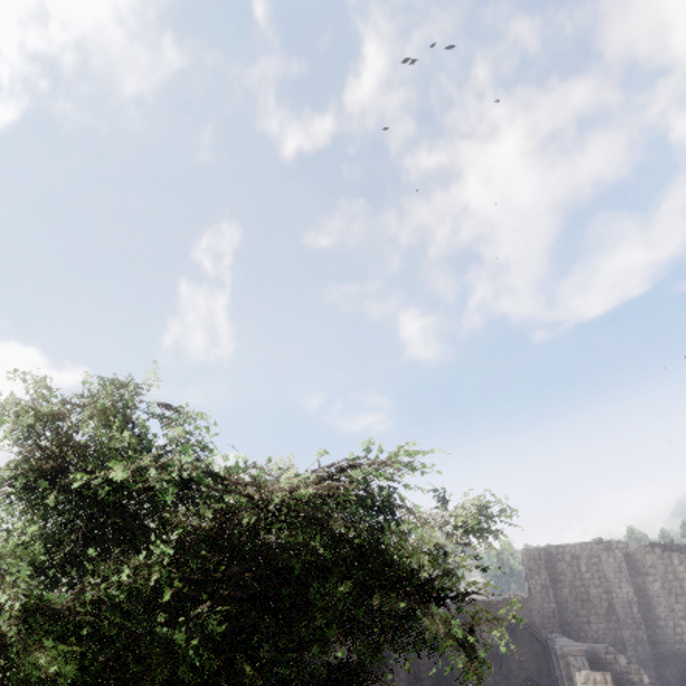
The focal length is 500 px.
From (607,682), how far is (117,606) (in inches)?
971

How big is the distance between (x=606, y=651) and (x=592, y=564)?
36.5 ft

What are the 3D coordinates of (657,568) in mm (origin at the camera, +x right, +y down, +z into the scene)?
(21518, 16191, 35841)

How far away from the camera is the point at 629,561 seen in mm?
36402

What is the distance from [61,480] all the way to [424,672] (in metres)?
36.5

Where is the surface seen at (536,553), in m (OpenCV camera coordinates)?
(14.18, 16.22, 37.61)

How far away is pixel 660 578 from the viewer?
35.6 meters

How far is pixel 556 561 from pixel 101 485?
1536 inches

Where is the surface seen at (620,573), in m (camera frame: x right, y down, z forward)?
(19.16, 16.67, 35.85)

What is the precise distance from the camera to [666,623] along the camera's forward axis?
112 ft

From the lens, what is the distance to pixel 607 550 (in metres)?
37.0

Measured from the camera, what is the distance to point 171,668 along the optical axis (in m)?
5.86

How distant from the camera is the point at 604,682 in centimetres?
2148

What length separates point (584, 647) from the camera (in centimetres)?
2643

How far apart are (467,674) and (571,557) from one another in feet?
121

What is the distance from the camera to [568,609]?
35847mm

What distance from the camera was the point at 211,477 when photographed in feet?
17.6

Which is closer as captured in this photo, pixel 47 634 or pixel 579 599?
pixel 47 634

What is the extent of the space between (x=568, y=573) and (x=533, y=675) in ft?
25.1
